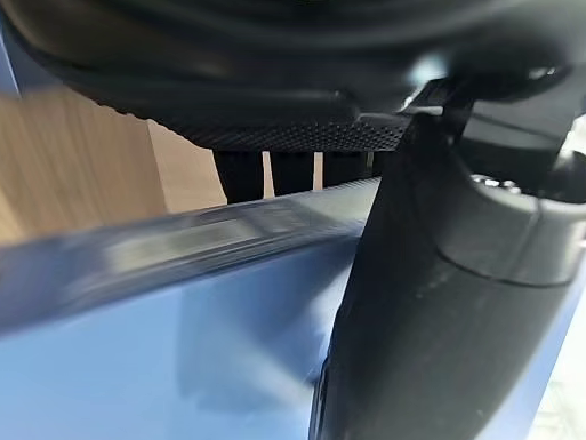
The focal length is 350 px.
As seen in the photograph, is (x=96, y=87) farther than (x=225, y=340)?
No

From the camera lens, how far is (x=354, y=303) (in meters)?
0.072

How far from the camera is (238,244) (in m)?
0.099

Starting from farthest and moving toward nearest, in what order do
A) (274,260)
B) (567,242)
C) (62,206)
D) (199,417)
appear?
(62,206)
(199,417)
(274,260)
(567,242)

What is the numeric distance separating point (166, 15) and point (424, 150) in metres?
0.042

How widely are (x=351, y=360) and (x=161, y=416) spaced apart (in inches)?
2.55

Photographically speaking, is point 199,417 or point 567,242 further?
point 199,417

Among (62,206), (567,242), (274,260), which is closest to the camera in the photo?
(567,242)

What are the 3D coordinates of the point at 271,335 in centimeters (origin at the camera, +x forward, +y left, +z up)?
(10.5, 0.6, -3.5)

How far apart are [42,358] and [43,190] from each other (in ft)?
1.419

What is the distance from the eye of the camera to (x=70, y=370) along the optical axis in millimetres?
91

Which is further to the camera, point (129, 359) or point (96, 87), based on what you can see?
point (129, 359)

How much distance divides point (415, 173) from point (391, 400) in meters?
0.047

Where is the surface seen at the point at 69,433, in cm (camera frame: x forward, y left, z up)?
(9.6, 5.8, -5.6)

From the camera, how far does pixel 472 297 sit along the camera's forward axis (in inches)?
2.17

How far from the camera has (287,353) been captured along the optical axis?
110mm

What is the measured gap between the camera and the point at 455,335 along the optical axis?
5.9cm

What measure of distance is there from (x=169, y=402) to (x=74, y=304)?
0.124ft

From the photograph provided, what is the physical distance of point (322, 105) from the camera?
0.188 feet

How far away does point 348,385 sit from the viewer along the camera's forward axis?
7.6 cm

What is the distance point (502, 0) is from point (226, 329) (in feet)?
0.307

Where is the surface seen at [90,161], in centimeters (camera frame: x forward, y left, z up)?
(51.0, 27.6, 8.0)

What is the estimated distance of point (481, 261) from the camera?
0.171ft
